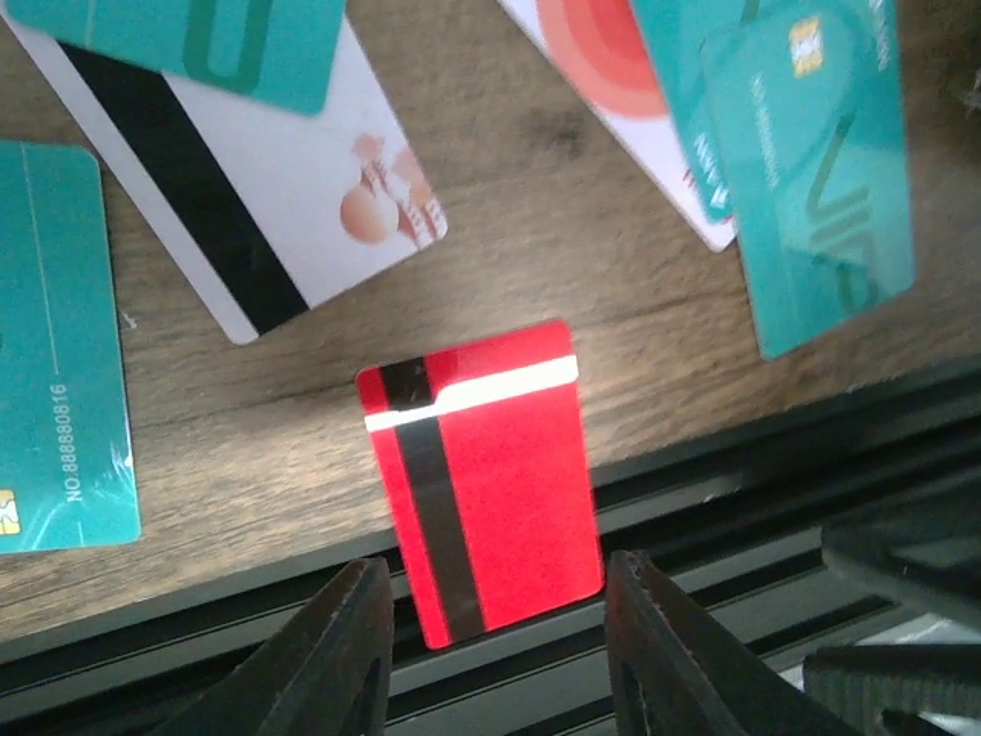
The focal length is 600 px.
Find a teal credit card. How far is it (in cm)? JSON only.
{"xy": [66, 456], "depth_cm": 12.8}
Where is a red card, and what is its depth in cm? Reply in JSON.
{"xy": [475, 425], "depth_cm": 15.3}
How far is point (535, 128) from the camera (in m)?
0.13
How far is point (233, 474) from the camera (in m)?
0.14
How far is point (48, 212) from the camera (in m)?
0.11
